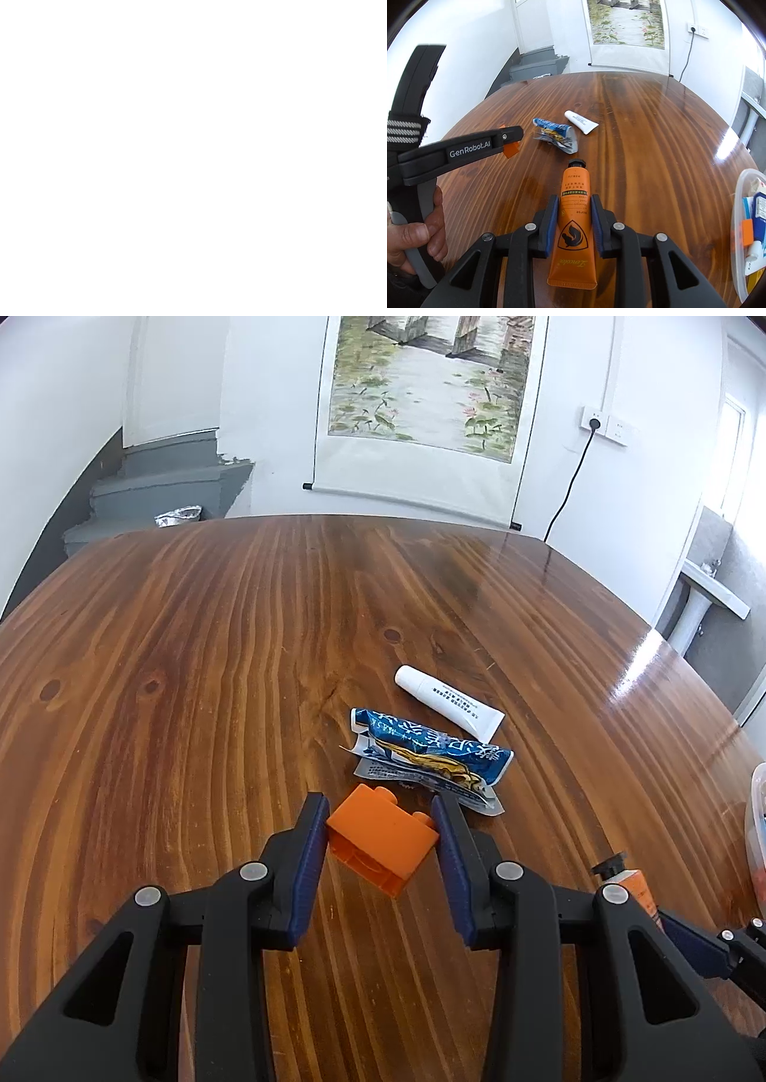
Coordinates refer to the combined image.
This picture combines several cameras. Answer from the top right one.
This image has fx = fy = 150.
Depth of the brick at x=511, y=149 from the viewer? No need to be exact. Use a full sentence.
The camera is separated from the brick at x=511, y=149 by 0.17 meters.
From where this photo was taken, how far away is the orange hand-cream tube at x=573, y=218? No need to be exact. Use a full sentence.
Looking through the camera, the orange hand-cream tube at x=573, y=218 is about 0.10 meters away.
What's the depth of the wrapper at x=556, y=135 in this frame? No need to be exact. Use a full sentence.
From the lens, the wrapper at x=556, y=135 is about 0.21 meters away.
